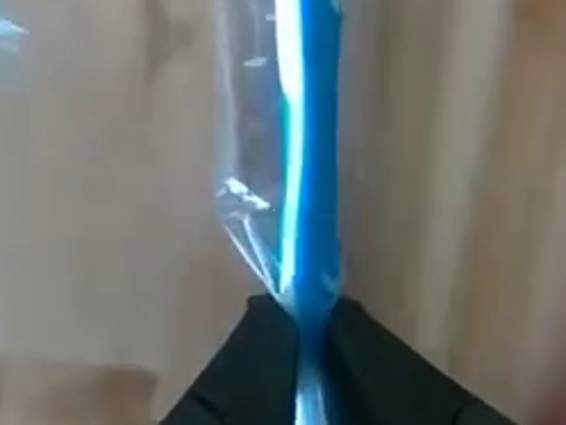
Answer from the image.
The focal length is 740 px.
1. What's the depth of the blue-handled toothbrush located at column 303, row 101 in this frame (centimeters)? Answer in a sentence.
The distance from the camera to the blue-handled toothbrush located at column 303, row 101 is 10.4 cm.
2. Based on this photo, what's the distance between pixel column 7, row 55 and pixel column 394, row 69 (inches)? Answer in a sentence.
distance from pixel column 7, row 55 to pixel column 394, row 69 is roughly 2.1 in
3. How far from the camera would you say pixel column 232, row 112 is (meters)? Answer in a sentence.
The camera is separated from pixel column 232, row 112 by 0.102 m.
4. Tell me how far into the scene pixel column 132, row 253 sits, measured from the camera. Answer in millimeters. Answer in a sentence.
Pixel column 132, row 253 lies at roughly 101 mm from the camera.
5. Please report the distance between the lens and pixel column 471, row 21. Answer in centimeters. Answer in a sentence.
Pixel column 471, row 21 lies at roughly 10.8 cm from the camera.
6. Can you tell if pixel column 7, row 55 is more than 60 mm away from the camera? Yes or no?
yes
